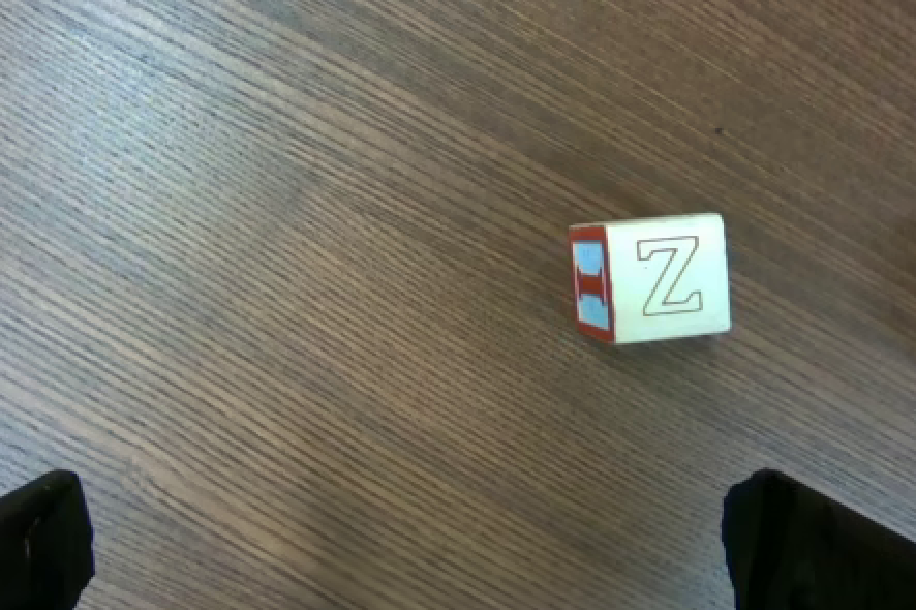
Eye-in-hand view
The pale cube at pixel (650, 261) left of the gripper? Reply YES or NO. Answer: NO.
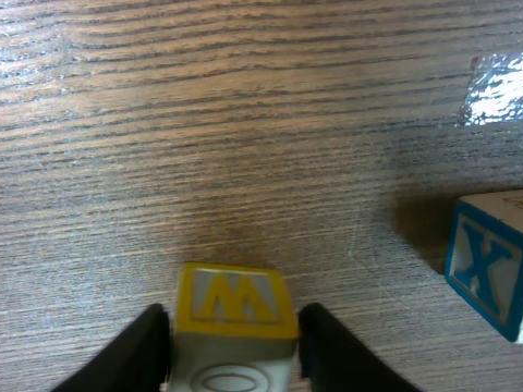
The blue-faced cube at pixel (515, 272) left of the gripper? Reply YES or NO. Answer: NO.
